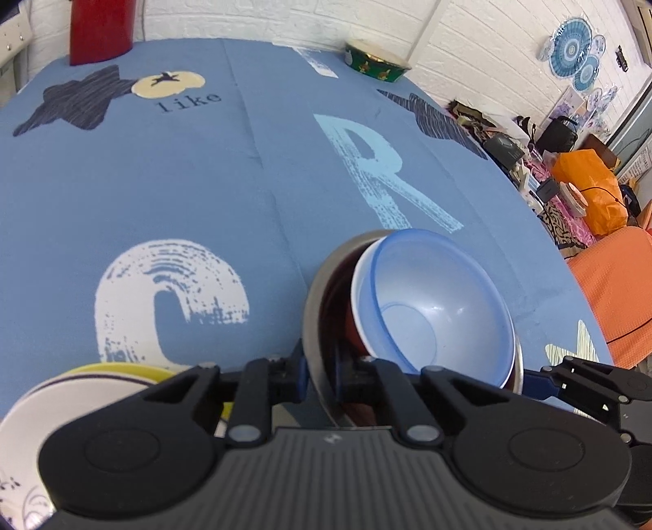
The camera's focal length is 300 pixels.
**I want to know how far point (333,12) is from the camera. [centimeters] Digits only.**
50.4

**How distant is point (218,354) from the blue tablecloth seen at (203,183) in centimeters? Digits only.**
14.3

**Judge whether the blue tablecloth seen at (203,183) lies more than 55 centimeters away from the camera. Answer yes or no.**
No.

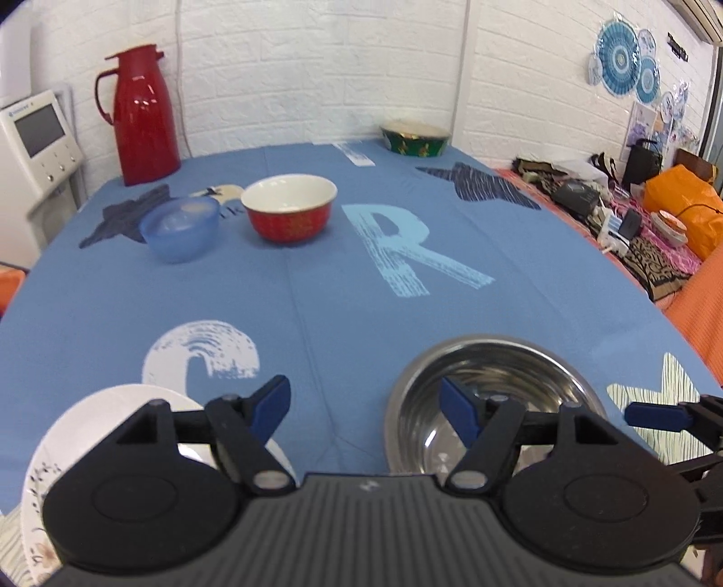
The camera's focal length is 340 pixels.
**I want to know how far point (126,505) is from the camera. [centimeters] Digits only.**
4.1

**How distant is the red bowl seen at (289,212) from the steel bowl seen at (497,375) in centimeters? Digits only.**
24.1

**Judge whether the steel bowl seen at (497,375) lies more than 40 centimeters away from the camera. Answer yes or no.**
No.

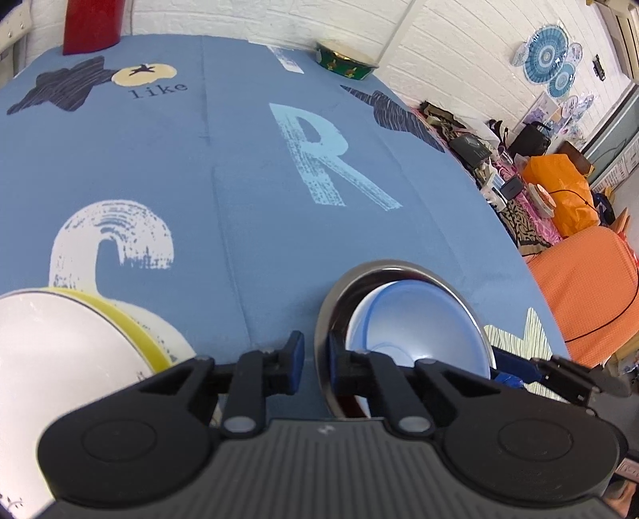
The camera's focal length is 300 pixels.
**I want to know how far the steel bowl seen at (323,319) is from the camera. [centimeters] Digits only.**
15.0

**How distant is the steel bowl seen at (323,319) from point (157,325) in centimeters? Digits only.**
10.4

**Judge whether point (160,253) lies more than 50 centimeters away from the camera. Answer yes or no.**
No.

